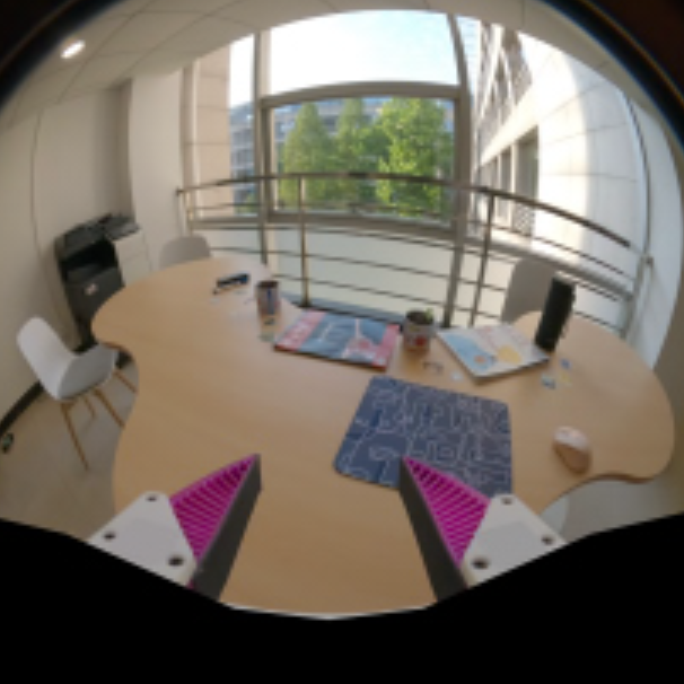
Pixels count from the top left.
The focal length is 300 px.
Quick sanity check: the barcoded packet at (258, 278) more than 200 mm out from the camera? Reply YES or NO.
This image doesn't seem to have a barcoded packet in it.
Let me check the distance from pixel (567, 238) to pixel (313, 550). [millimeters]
Pixel (567, 238) and pixel (313, 550) sit about 2138 mm from each other.
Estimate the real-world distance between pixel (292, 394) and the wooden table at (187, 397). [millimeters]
The distance from pixel (292, 394) to the wooden table at (187, 397) is 229 mm.
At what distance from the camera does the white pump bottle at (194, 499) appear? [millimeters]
I can't see the white pump bottle here.
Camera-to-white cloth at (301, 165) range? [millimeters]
This image doesn't seem to have a white cloth in it.
